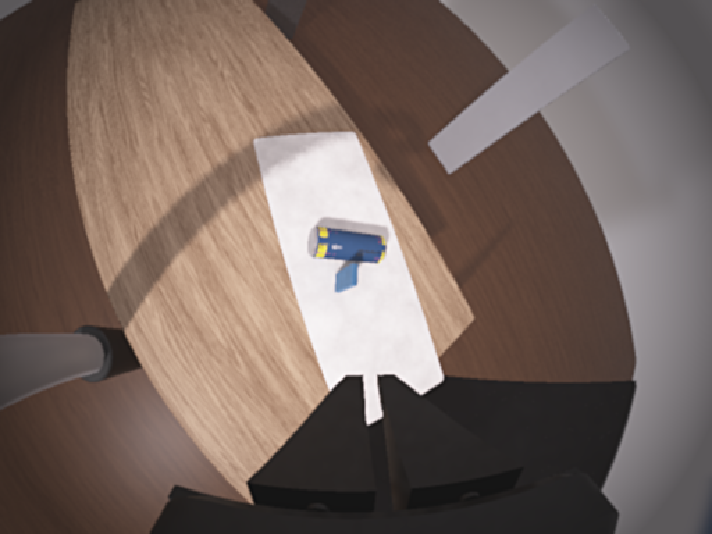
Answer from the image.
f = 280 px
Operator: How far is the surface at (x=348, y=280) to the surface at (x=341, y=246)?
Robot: 6.0 centimetres
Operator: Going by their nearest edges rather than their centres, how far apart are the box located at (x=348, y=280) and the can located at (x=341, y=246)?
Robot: 1.9 centimetres
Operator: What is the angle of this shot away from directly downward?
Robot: 28 degrees
